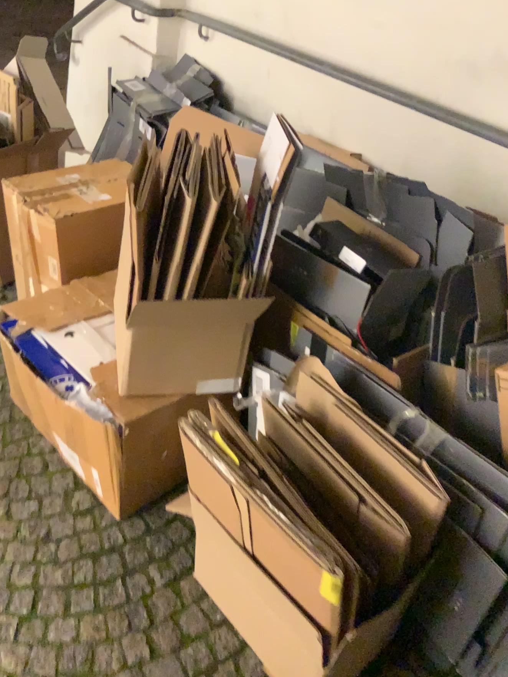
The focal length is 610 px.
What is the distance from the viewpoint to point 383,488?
1196 millimetres

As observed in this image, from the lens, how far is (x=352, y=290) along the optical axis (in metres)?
1.37

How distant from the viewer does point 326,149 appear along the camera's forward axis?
2035mm

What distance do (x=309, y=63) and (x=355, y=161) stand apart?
39 centimetres

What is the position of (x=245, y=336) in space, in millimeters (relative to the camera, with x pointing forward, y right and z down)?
(1456, -20, -5)

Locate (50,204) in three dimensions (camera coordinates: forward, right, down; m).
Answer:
(1.77, -0.59, -0.39)

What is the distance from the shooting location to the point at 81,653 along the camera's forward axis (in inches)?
50.1

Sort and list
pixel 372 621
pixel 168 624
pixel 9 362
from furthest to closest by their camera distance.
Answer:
pixel 9 362 → pixel 168 624 → pixel 372 621

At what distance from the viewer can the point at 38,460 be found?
1652 mm

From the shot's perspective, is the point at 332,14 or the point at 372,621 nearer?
the point at 372,621

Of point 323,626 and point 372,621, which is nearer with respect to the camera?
point 323,626

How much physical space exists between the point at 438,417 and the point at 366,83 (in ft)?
3.45

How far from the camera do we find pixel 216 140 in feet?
4.80

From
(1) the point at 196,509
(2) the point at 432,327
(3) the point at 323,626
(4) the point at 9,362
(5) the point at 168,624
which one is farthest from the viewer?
(4) the point at 9,362

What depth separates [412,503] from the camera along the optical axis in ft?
3.69

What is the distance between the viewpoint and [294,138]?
47.6 inches

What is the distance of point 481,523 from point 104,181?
1.25 meters

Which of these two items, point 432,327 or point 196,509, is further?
point 432,327

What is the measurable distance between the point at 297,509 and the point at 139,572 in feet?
2.02

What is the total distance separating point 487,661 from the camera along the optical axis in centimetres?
123

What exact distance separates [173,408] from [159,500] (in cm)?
31

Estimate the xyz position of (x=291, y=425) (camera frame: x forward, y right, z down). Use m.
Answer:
(1.18, 0.07, 0.17)

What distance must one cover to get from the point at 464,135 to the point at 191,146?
777 millimetres
